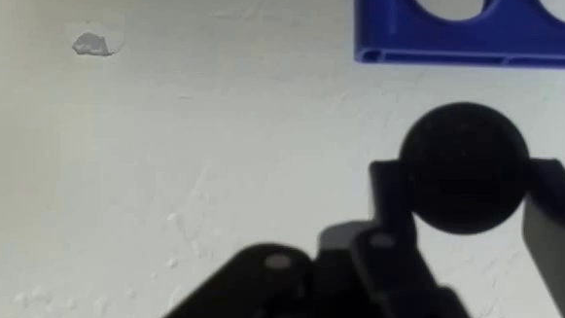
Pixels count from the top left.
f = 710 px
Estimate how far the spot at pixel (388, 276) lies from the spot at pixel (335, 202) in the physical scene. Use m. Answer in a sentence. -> Measured point to point, the spot at pixel (335, 202) and the spot at pixel (388, 276) are 0.168 m apart.
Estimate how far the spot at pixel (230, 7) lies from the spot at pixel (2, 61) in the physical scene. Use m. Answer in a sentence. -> Measured point to point, the spot at pixel (2, 61) and the spot at pixel (230, 7) are 0.084 m apart.
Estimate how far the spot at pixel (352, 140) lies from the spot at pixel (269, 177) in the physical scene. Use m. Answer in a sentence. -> Measured point to point, the spot at pixel (269, 177) and the spot at pixel (352, 140) are 0.037 m apart.
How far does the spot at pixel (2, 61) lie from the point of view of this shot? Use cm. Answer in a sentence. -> The z-distance from the camera to the spot at pixel (2, 61) is 25.6 cm.
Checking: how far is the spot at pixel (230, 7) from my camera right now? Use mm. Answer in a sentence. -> The spot at pixel (230, 7) lies at roughly 276 mm from the camera.
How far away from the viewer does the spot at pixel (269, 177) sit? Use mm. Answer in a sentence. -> The range from the camera to the spot at pixel (269, 177) is 277 mm.
